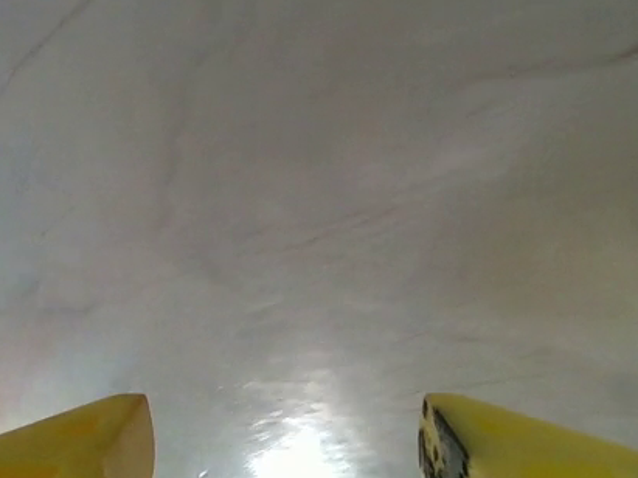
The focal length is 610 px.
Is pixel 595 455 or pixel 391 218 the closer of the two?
pixel 595 455

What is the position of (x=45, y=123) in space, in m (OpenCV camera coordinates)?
(-0.052, -0.022, 0.112)

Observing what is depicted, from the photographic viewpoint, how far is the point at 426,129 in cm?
8.5

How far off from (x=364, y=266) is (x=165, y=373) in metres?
0.076

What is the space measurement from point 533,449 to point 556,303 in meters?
0.029

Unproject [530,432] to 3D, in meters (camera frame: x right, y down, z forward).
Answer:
(0.026, 0.024, 0.080)

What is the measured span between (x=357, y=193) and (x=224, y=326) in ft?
0.176

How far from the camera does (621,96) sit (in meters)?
0.074

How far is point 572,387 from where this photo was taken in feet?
0.358

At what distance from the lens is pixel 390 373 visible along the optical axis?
0.124 meters

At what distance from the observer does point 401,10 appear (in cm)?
7.5

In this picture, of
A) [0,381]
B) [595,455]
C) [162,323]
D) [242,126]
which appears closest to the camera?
[595,455]

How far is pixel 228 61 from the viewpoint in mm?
89

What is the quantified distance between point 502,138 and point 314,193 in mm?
31

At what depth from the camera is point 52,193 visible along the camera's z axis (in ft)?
0.413

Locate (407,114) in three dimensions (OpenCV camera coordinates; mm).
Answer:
(12, -17, 85)

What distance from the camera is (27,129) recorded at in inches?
4.54

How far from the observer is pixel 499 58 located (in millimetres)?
75

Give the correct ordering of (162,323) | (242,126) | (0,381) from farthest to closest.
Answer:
(0,381) > (162,323) > (242,126)

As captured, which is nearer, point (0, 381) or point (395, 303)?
point (395, 303)

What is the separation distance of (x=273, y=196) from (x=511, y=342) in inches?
1.86

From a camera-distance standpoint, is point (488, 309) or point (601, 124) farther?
point (488, 309)

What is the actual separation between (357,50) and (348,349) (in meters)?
0.064
